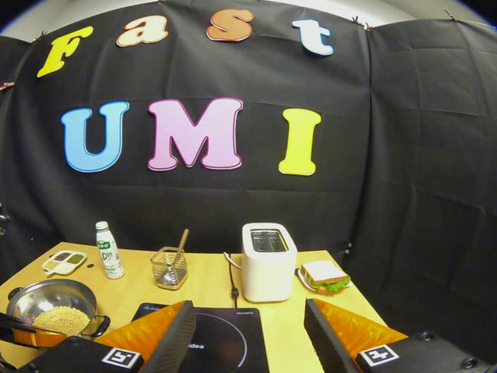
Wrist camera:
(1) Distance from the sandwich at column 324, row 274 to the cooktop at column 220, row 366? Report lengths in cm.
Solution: 40.6 centimeters
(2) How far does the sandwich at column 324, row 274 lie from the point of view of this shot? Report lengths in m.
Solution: 0.586 meters
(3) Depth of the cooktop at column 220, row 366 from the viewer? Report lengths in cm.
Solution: 30.3 centimeters
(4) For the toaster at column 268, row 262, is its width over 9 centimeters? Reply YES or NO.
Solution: YES
